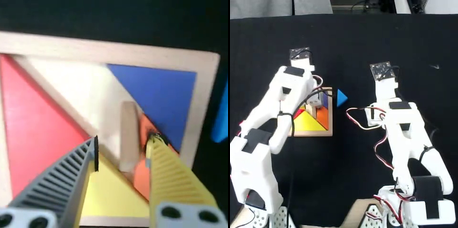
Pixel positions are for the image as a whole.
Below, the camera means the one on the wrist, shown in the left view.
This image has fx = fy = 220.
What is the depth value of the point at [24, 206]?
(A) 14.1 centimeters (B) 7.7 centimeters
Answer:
B
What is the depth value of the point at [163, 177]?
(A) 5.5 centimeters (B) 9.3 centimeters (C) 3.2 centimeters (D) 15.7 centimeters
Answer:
B
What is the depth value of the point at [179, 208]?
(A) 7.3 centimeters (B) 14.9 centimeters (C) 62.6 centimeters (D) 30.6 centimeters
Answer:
A
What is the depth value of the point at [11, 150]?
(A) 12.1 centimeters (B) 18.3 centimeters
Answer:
A
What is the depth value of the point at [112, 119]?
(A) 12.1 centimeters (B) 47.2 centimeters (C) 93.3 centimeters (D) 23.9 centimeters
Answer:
A
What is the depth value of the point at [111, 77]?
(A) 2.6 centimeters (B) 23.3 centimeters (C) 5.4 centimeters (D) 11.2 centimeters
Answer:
D
